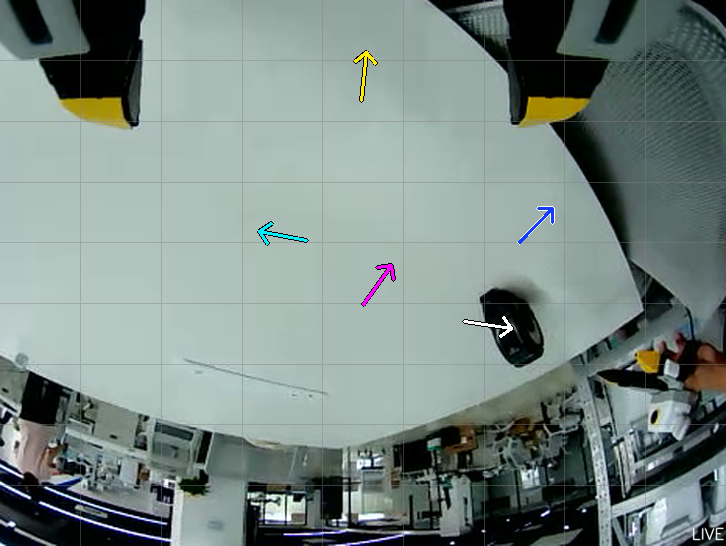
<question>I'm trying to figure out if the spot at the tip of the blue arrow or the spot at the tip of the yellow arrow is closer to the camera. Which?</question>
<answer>The spot at the tip of the yellow arrow sits closer.</answer>
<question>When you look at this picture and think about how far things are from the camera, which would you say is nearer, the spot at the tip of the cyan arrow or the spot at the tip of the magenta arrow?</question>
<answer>It's the spot at the tip of the cyan arrow.</answer>
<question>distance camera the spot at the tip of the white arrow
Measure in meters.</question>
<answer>The camera is 0.375 metres from the spot at the tip of the white arrow.</answer>
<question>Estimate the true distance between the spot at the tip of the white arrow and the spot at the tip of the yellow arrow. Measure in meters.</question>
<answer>Roughly 0.337 metres in a straight line.</answer>
